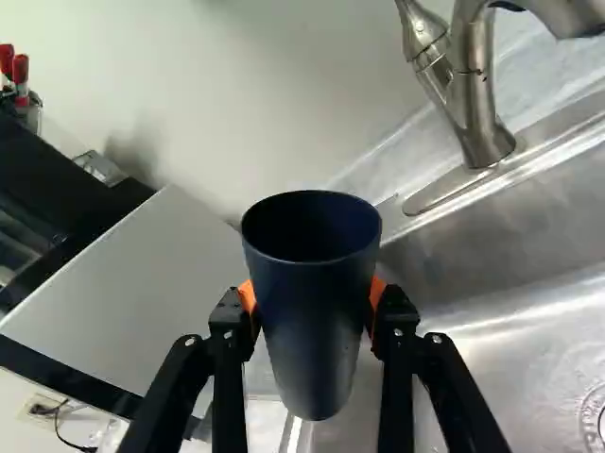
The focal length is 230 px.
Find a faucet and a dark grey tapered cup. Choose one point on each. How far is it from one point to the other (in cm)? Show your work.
Faucet: pixel (452, 60), depth ≈ 19.3 cm
Dark grey tapered cup: pixel (312, 241), depth ≈ 14.8 cm
Offset across the image ≈ 19.8 cm
Depth offset = 19.3 − 14.8 = 4.5 cm
Straight-line distance = √(offset across the image² + depth offset²) = √(19.8² + 4.5²) = 20.3 cm
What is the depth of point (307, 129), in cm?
41.9
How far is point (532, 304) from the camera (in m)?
0.307
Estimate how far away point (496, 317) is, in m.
0.338
